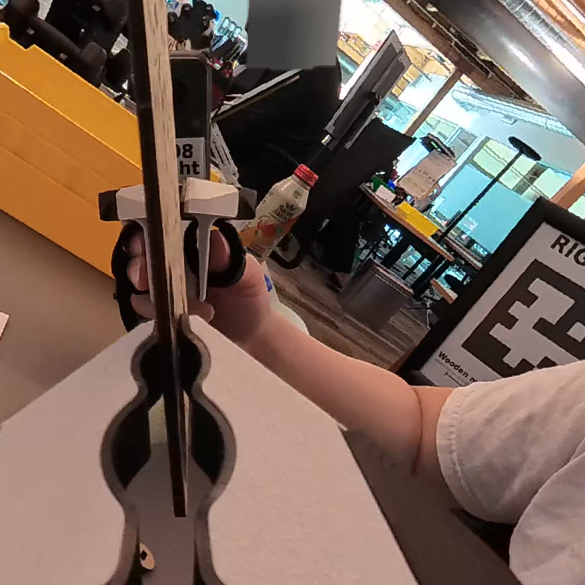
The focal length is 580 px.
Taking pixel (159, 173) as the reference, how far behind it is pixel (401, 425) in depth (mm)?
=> 404
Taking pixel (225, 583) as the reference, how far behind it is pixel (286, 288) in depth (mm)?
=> 3990
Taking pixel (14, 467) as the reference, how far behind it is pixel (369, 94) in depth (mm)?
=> 1885
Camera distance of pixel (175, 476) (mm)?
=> 133
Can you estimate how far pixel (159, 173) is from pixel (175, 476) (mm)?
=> 70
